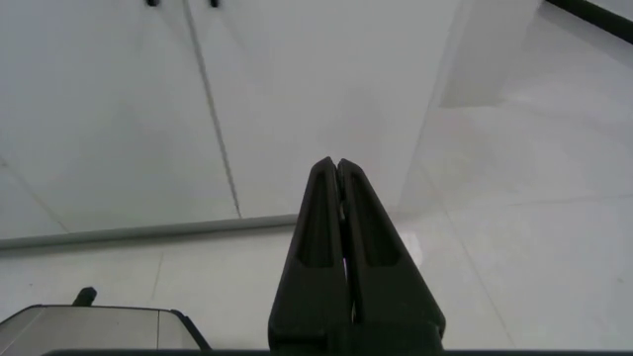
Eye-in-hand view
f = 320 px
How far is the spot at pixel 472,148 away from the cabinet doors at 199,99?
(1) 147.7 centimetres (2) 92.6 centimetres
2
how far is it the spot at pixel 245,17 to the spot at pixel 70,81
(1) 29.0 centimetres (2) 19.6 centimetres (3) 42.9 centimetres
1
If I'm looking through this camera, how far away is the cabinet doors at 199,99?
(1) 111.9 centimetres (2) 53.8 centimetres
2
how far apart the spot at pixel 458,105 and the spot at pixel 204,323
(1) 31.8 centimetres (2) 118.7 centimetres (3) 61.4 centimetres
2
Distance from the spot at pixel 557,106 to the spot at pixel 45,25?
(1) 89.3 centimetres (2) 158.1 centimetres (3) 496.1 centimetres (4) 280.0 centimetres
2
Where along the depth axis is the spot at pixel 472,148, counting from the camera?
(1) 606.1 centimetres (2) 109.7 centimetres (3) 342.8 centimetres (4) 193.9 centimetres
2
Is the spot at pixel 557,106 less than 52 centimetres from the camera?
(1) No (2) Yes
1
